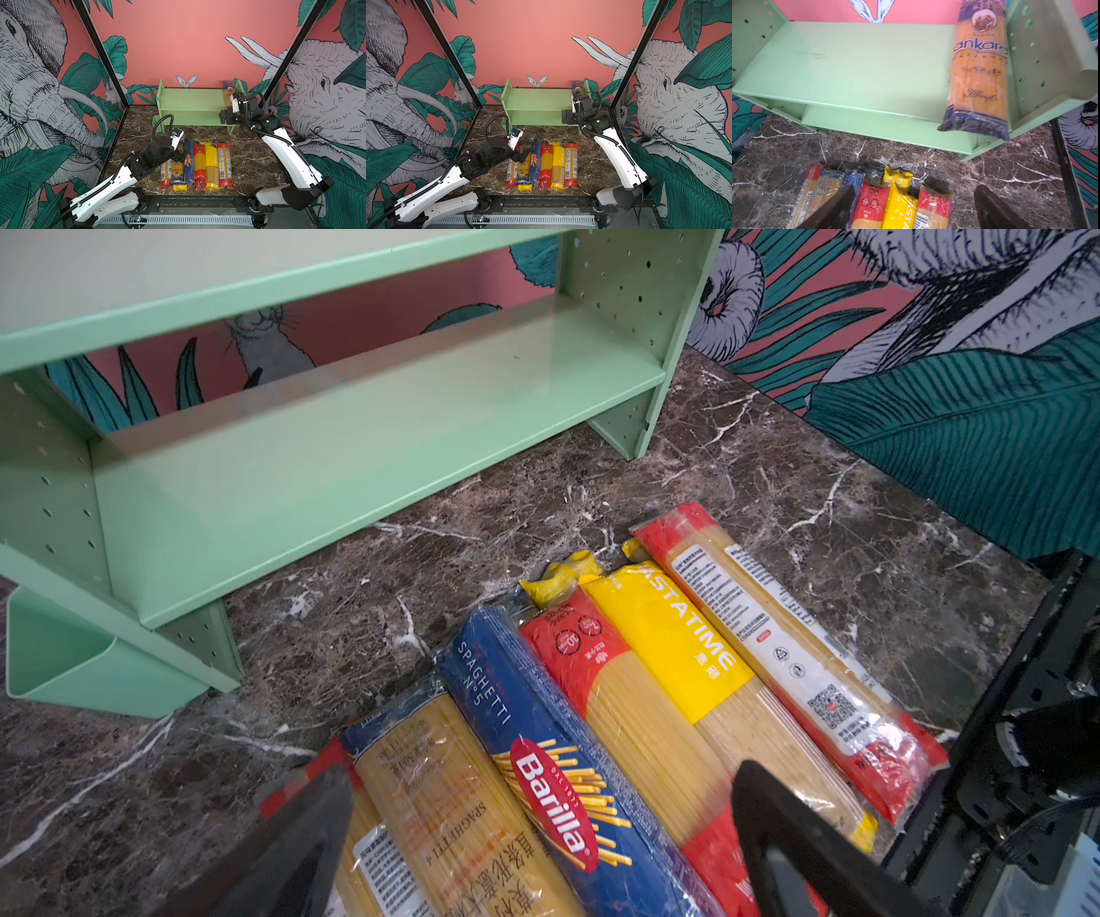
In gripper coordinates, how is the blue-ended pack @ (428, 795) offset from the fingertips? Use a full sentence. To touch the blue-ended pack @ (428, 795), the robot must shift its gripper 73 millimetres left, 162 millimetres down and 107 millimetres forward.
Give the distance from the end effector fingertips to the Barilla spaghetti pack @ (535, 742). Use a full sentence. The Barilla spaghetti pack @ (535, 742) lies roughly 183 millimetres from the fingertips.
